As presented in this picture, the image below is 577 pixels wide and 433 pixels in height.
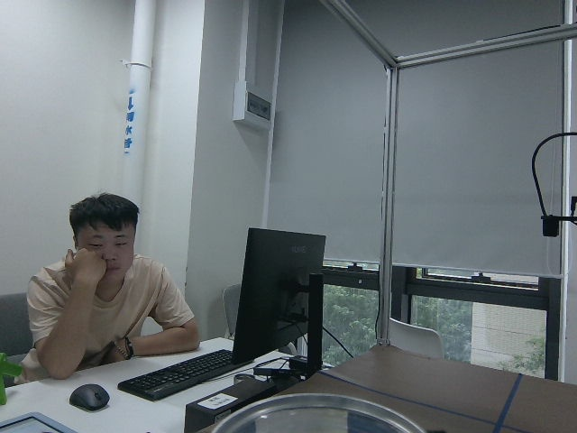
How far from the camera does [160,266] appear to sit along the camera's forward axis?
1.501 metres

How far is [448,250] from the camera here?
231.4cm

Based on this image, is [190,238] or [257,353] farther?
[190,238]

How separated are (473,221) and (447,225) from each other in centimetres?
13.5

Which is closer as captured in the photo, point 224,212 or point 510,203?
point 510,203

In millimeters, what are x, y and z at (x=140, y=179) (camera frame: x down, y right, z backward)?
(-233, -879, -2481)

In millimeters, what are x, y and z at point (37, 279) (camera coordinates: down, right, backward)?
(182, -751, -1249)

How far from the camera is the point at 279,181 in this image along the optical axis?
115.30 inches

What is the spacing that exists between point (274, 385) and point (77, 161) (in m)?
2.005

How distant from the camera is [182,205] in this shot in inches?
93.63

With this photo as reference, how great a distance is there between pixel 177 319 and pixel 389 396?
0.846m

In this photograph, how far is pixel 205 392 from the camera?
112.3cm

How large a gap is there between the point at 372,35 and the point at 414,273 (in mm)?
1875

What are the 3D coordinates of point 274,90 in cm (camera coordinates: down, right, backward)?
(-90.8, -10.0, -297.7)

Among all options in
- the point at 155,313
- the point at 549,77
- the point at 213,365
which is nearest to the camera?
the point at 213,365

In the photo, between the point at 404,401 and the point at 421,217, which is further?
the point at 421,217

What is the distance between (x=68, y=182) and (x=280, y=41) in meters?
1.722

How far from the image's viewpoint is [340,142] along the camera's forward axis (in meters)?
2.723

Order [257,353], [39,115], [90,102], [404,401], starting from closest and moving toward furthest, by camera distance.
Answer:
[404,401] → [257,353] → [39,115] → [90,102]

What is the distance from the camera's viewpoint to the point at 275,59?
2981mm

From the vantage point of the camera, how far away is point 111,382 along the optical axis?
1.162 metres

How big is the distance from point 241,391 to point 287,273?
12.59 inches

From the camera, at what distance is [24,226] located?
7.291ft
